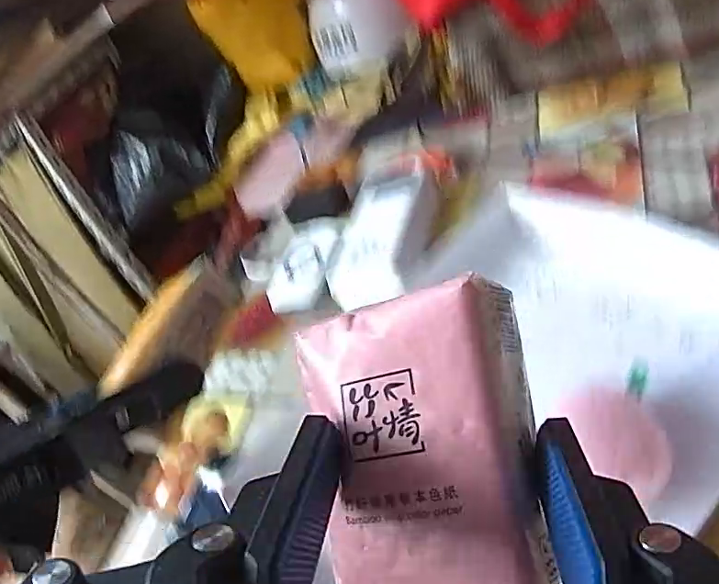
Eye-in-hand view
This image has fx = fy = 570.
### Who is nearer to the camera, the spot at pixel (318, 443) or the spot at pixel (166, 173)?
The spot at pixel (318, 443).

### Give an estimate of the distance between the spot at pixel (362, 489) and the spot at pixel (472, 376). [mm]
Approximately 33 millimetres.

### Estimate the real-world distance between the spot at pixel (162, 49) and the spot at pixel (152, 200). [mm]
Approximately 367 millimetres.

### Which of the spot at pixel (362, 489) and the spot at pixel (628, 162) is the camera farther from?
The spot at pixel (628, 162).

